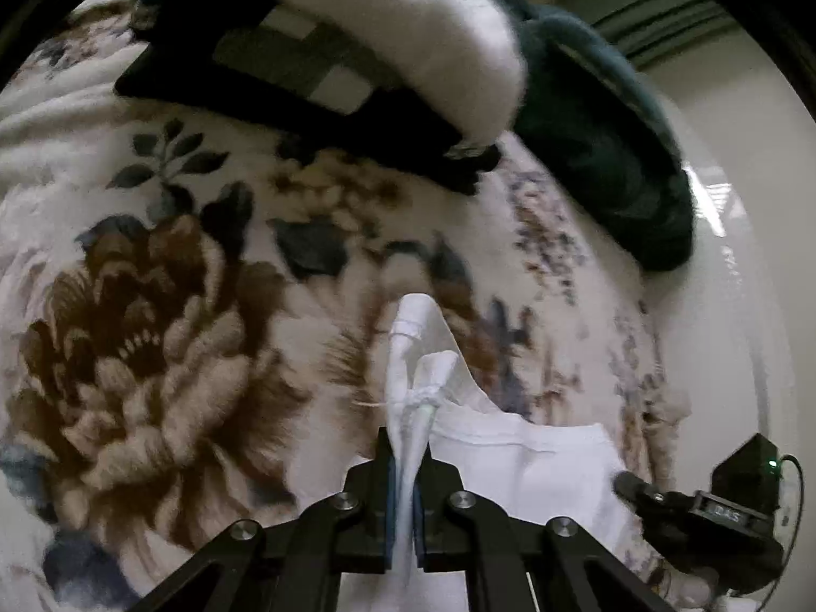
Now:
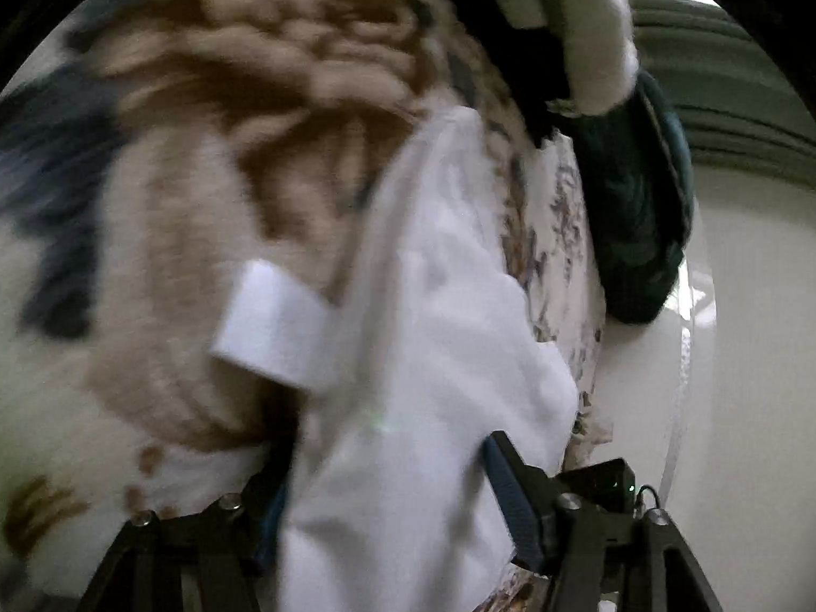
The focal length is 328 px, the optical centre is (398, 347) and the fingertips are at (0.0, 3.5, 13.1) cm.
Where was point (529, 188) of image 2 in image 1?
[470, 261]
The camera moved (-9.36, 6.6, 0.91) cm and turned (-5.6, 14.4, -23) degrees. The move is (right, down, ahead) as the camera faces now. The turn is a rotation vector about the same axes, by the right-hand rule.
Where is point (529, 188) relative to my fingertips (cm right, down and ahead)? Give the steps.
In image 1: (470, 261)
Lens distortion: too large to triangulate
Depth by eye ≈ 25.1 cm
Right of the camera ≈ 11.7 cm
Down from the camera ≈ -14.2 cm
Offset = (right, down, depth) − fingertips = (11.7, -14.2, 25.1) − (0.0, 3.5, 13.1) = (11.7, -17.7, 12.0) cm
Would closing now pinch that exact spot? no
